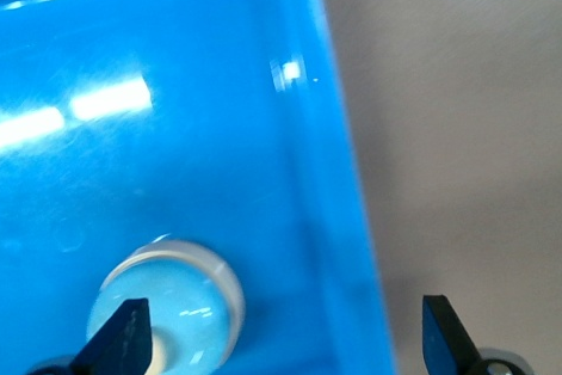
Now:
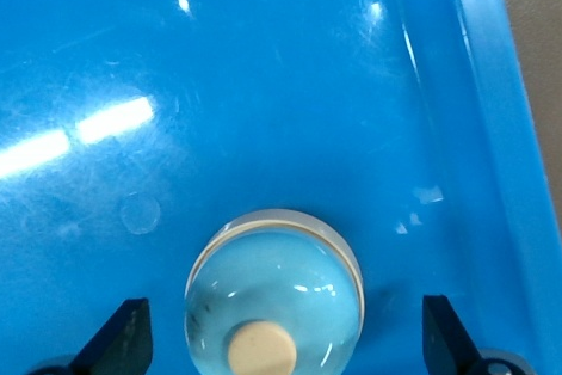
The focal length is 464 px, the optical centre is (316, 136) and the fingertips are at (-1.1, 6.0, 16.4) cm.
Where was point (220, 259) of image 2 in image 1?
[123, 280]
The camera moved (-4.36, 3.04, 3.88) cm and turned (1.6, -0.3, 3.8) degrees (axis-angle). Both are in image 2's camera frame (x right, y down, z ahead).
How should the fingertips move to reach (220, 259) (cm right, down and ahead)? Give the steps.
Same point in image 1: (123, 280)
Lens distortion: small
Corrected for the turn = (123, 280) rotated by (-1.6, 0.3, -3.8) degrees = (134, 307)
Disparity in x = 134 − 220 = -86 px
Pixels from centre = 134 − 316 = -182 px
Depth = (focal length × move right − pixels from centre × move ahead) ÷ disparity = (464 × (-4.36) − (-182) × 3.88) ÷ (-86) = (-2023.04 − (-706.16)) ÷ (-86) = -1316.88 ÷ (-86) = 15.3 cm
Right of the camera = (x − centre x) × depth ÷ focal length = (220 − 316) × 15.3 ÷ 464 = -3.2 cm
Down from the camera = (y − centre y) × depth ÷ focal length = (259 − 136) × 15.3 ÷ 464 = 4.1 cm
From the fingertips = (right, down, depth) − fingertips = (-3.2, 4.1, 15.3) − (-1.1, 6.0, 16.4) = (-2.1, -1.9, -1.1) cm
Between the fingers? no
